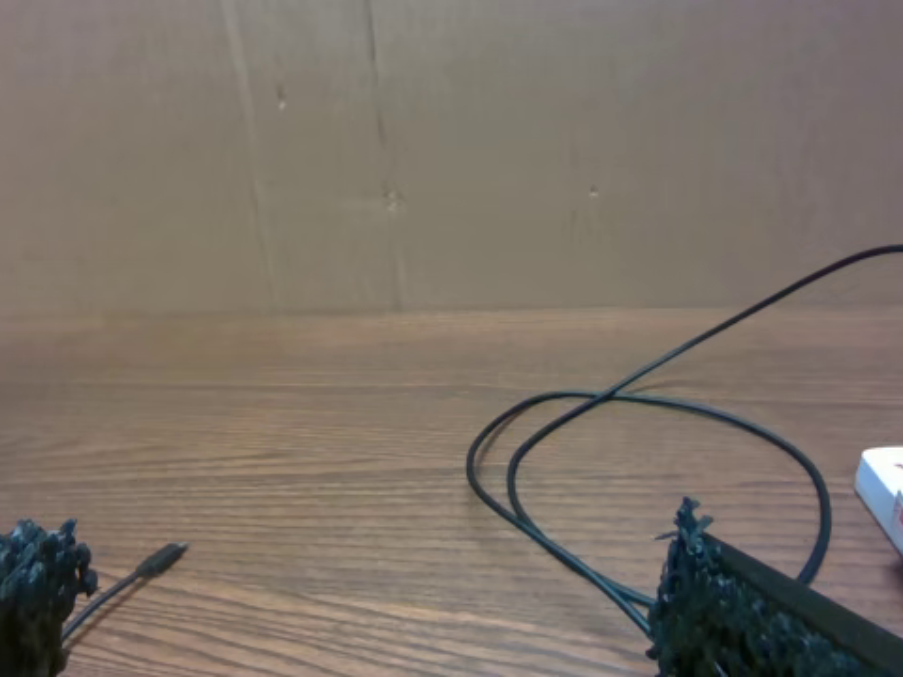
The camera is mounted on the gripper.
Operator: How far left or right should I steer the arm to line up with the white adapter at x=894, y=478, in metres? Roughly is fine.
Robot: For the white adapter at x=894, y=478: 0.27 metres to the right.
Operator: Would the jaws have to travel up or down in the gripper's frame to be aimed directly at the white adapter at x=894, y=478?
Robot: In the tool frame, pointing straight at the white adapter at x=894, y=478 requires the gripper to move down.
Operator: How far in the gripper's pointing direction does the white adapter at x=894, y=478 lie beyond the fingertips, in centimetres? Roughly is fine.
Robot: Around 18 centimetres forward.
